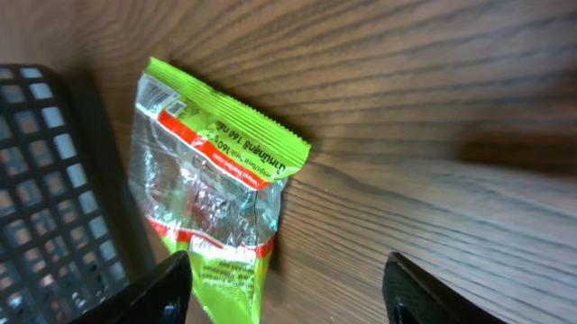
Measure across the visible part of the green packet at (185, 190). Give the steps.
True span: about 10.7 cm
Edge pixels: (129, 174), (278, 218)
Span in the image = sqrt((278 - 129)^2 + (218 - 174)^2) = 155 px
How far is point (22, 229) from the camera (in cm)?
30.7
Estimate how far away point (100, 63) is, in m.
0.32
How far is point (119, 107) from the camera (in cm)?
32.4
